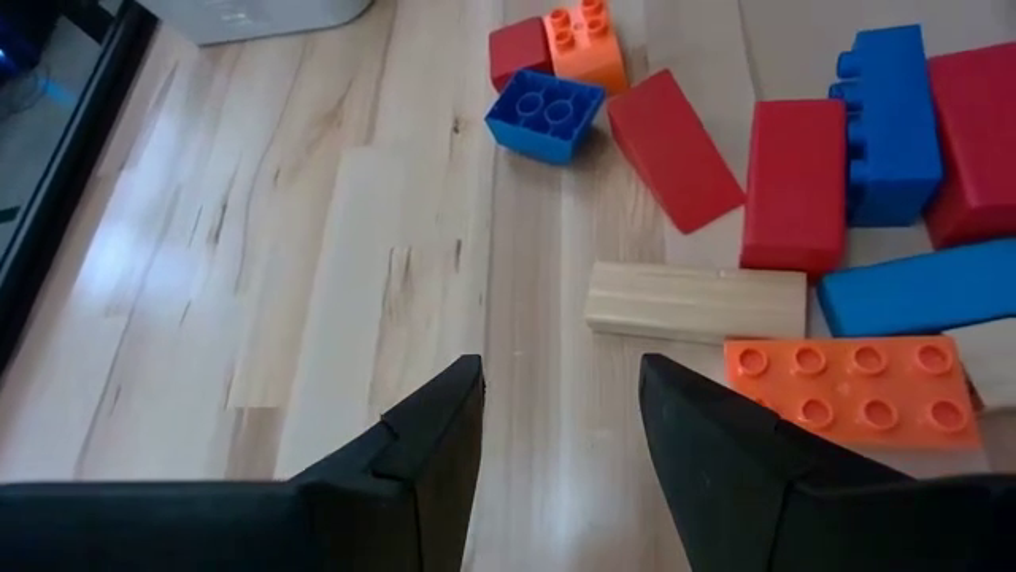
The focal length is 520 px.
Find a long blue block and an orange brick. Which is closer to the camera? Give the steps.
Long blue block: pixel (894, 175), depth: about 16.3 cm
Orange brick: pixel (588, 57), depth: about 24.1 cm
Comparison: 16.3 < 24.1
Answer: long blue block
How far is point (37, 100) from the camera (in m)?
2.440
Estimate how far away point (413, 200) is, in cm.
26.6
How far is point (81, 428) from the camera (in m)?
0.279
